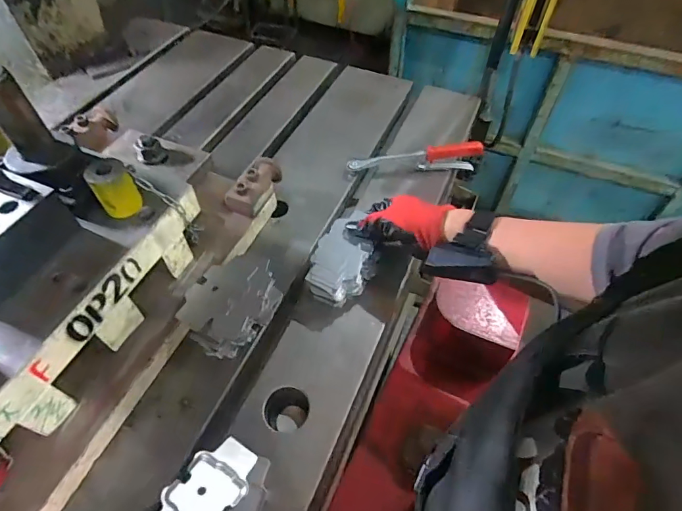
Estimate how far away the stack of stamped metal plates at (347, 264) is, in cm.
56.7
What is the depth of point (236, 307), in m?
0.50
